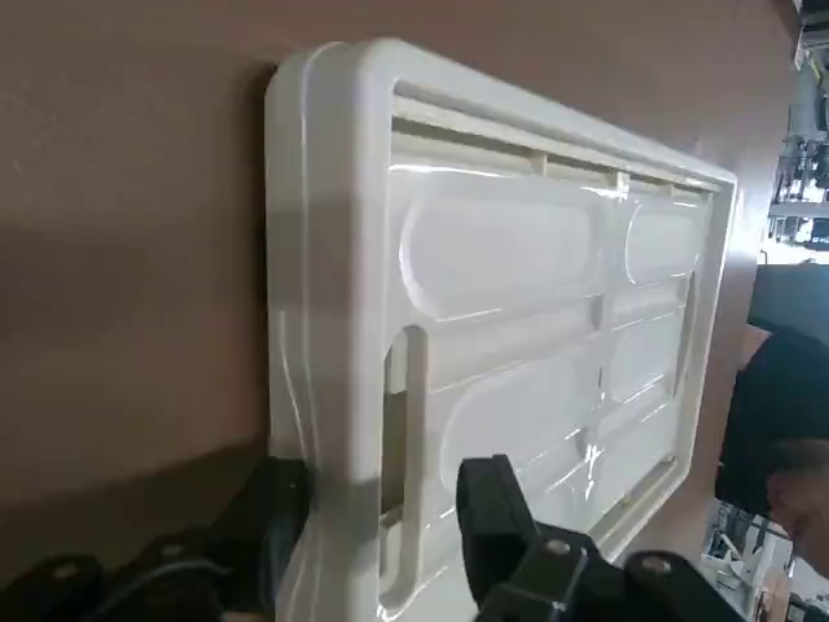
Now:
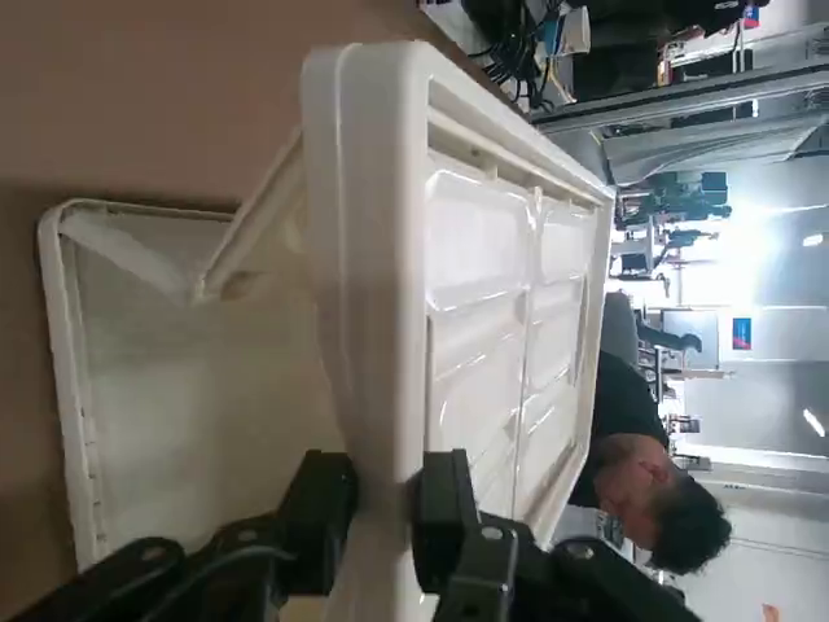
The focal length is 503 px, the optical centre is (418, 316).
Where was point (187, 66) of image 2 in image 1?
out of view
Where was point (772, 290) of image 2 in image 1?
out of view
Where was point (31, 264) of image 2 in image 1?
[248, 153]
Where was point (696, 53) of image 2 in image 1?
out of view
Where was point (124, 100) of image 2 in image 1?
out of view
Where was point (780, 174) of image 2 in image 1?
out of view
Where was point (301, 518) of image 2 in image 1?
on the gripper
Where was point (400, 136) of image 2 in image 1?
moved
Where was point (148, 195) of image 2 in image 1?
hidden
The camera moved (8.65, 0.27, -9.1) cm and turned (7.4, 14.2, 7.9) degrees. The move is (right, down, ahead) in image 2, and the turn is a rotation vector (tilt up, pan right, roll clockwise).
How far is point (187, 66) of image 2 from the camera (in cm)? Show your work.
Same point in image 1: out of view, so can't triangulate
Depth by eye ≈ 31.5 cm
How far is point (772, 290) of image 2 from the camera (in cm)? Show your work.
Same point in image 1: out of view, so can't triangulate
Depth by eye ≈ 591.5 cm
